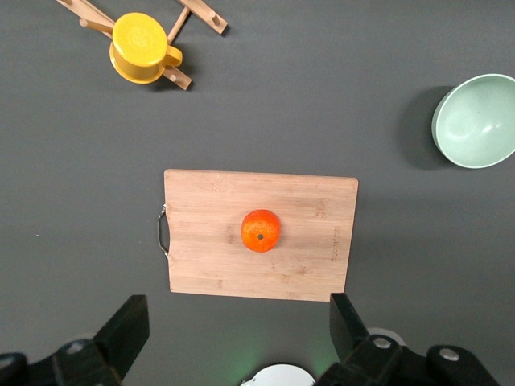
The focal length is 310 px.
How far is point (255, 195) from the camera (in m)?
0.537
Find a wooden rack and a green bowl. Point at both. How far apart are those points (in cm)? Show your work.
Wooden rack: pixel (206, 14), depth ≈ 45.2 cm
Green bowl: pixel (476, 121), depth ≈ 48.7 cm
Difference in the image plane ≈ 44.6 cm
Depth difference = 48.7 - 45.2 = 3.5 cm
Total distance = √(difference in the image plane² + depth difference²) = √(44.6² + 3.5²) = 44.7 cm
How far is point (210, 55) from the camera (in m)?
0.492
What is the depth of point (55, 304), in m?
0.630
